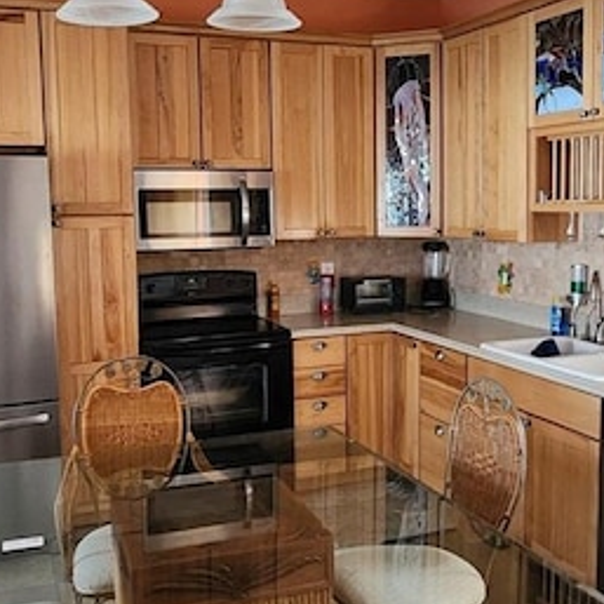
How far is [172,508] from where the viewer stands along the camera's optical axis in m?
2.38

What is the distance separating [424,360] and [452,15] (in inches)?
82.9

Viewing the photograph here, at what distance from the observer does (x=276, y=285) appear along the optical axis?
4.55 metres

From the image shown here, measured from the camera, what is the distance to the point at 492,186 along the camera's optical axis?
3.89 metres

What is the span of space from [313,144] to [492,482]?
7.73 feet

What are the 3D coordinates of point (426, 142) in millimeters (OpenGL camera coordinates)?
(664, 848, -4325)

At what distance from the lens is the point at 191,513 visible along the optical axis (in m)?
2.33

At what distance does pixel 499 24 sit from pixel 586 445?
1.98m

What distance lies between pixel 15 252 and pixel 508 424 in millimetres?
2212

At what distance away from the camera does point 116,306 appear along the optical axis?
3.85 metres

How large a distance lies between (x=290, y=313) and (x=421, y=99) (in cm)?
136

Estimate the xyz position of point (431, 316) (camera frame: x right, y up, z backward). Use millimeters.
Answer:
(717, -74, -4519)

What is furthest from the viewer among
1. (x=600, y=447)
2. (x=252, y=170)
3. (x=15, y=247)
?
(x=252, y=170)

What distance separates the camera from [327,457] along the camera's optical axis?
2.90 meters

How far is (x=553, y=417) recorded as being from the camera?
10.0 ft

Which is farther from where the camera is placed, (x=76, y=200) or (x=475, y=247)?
(x=475, y=247)

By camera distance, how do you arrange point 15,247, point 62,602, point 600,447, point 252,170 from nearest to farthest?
point 62,602, point 600,447, point 15,247, point 252,170

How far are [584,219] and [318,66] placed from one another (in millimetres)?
1574

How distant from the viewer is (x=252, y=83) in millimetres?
4182

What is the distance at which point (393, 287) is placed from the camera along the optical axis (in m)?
4.65

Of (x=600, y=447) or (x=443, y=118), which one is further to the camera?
(x=443, y=118)

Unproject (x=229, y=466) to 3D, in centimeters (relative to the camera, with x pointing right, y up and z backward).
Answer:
(-24, -56, -288)

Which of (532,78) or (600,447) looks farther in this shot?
(532,78)
